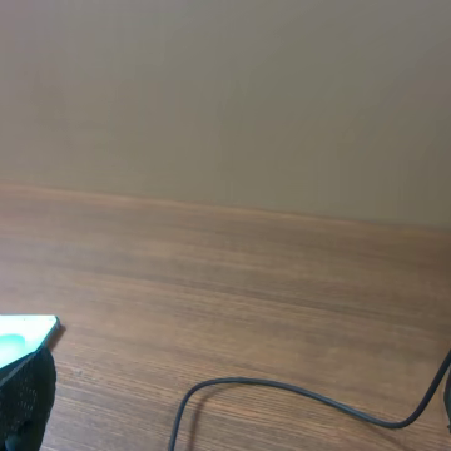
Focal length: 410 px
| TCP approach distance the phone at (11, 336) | 21.5 cm |
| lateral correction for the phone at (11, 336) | Left |
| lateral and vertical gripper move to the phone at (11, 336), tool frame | Left by 21.7 cm and down by 17.1 cm |
